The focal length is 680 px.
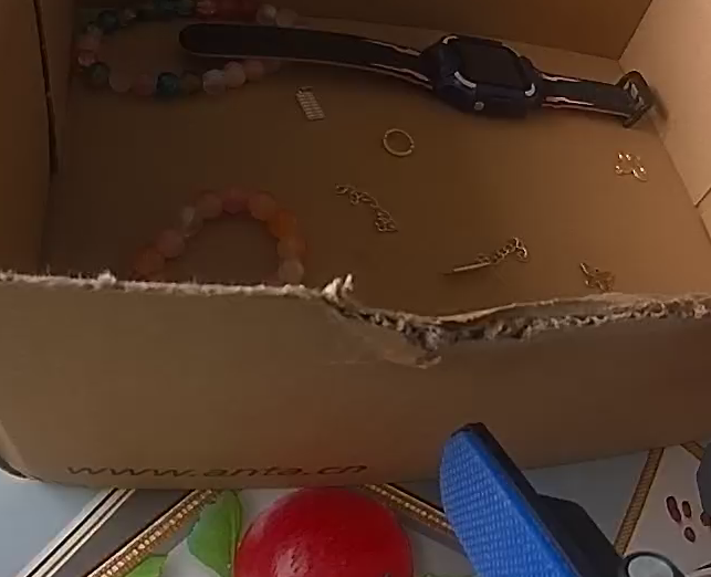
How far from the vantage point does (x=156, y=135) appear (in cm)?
23.8

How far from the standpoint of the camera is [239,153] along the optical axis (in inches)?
9.63

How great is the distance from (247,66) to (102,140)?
68 mm

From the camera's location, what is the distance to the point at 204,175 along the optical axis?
235 millimetres

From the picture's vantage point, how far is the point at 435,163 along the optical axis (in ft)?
0.887

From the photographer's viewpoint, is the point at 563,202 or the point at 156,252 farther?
the point at 563,202

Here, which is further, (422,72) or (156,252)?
(422,72)

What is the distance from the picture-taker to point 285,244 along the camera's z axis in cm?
22.1

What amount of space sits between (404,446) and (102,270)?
0.368 ft

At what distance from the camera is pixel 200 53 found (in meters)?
0.255

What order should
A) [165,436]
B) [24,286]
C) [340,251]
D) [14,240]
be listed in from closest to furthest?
[24,286] → [165,436] → [14,240] → [340,251]

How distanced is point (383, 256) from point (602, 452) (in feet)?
0.335

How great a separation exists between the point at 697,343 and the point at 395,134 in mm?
172

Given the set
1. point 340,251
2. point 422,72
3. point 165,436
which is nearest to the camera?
point 165,436

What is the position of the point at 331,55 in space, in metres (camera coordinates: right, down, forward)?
(-0.007, -0.098, 0.276)

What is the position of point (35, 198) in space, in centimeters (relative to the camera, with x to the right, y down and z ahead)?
(-9.3, -2.6, 18.1)

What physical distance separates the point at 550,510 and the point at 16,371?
86mm

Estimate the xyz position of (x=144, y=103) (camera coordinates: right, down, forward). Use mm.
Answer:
(-79, -72, 244)

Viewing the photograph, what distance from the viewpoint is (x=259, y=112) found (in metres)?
0.257

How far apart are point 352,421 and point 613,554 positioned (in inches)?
2.57

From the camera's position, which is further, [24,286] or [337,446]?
[337,446]

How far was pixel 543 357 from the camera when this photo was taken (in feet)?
0.381

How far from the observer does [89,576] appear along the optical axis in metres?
0.159
